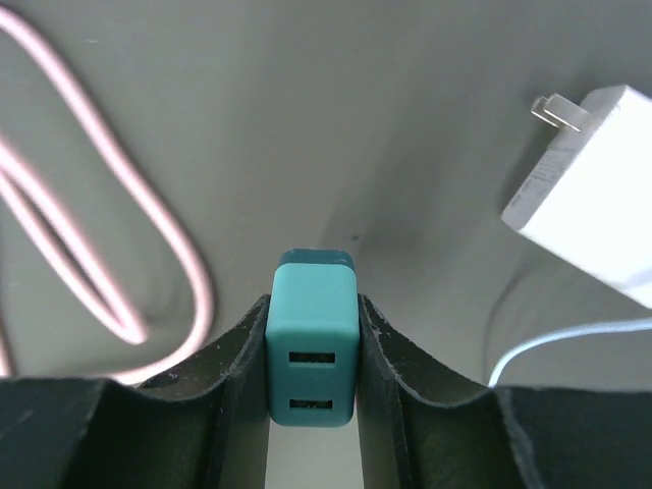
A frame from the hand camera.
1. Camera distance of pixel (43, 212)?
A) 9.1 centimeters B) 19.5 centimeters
B)
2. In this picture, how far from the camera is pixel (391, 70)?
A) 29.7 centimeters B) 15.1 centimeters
B)
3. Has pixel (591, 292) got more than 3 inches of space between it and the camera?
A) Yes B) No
A)
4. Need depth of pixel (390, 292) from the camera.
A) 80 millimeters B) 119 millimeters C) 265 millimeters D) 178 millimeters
D)
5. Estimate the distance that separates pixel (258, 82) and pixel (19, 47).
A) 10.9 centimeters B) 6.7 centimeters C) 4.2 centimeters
A)
